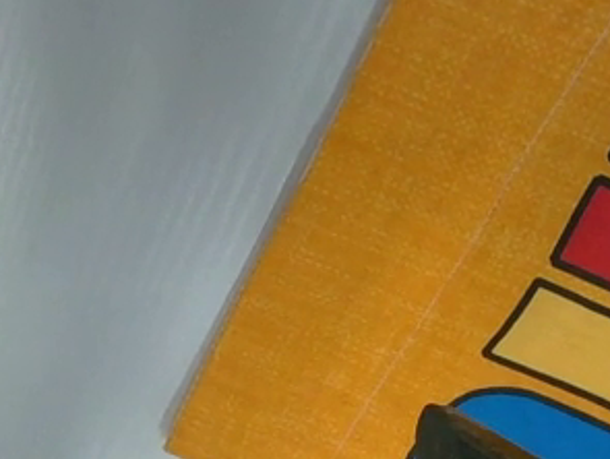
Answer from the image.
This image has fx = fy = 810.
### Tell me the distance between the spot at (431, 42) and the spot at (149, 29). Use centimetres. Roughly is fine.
Roughly 7 centimetres.

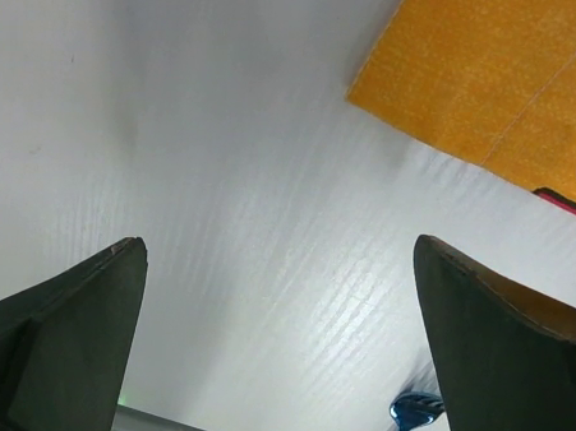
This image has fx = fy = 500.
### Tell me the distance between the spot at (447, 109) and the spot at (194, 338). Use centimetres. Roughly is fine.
Roughly 16 centimetres.

